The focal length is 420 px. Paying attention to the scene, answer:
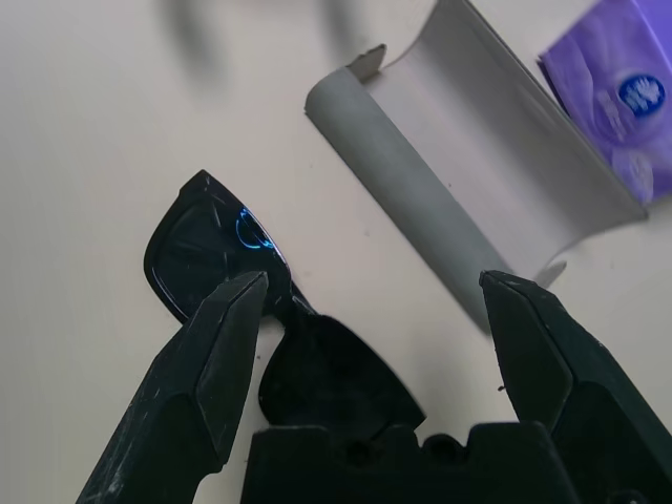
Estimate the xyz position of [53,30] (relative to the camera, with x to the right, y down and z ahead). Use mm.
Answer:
(-132, -104, 195)

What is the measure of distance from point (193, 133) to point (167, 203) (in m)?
0.038

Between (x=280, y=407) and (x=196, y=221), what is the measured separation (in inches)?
3.49

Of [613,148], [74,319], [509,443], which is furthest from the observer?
[613,148]

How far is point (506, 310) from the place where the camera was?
0.353 feet

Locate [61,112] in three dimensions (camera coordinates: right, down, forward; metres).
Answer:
(-0.122, -0.062, 0.186)

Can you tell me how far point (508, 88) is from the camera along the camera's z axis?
217 mm

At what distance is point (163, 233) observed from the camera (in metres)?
0.180

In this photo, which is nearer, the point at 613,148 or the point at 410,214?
the point at 410,214

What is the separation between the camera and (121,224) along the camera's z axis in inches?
7.09

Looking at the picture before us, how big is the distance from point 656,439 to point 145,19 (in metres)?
0.255

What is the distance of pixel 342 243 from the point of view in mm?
207

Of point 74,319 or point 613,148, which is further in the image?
point 613,148

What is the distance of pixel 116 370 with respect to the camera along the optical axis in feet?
0.540

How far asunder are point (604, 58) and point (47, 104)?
0.983 feet

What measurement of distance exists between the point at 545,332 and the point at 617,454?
0.026m

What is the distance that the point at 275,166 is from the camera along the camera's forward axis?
209 millimetres

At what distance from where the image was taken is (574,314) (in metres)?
0.234

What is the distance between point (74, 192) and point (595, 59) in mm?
294

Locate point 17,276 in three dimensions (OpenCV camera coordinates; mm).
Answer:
(-125, 10, 163)

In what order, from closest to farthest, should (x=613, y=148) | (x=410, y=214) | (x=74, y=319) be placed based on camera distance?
(x=74, y=319)
(x=410, y=214)
(x=613, y=148)

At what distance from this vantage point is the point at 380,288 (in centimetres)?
20.6

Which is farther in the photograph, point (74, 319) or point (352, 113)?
point (352, 113)
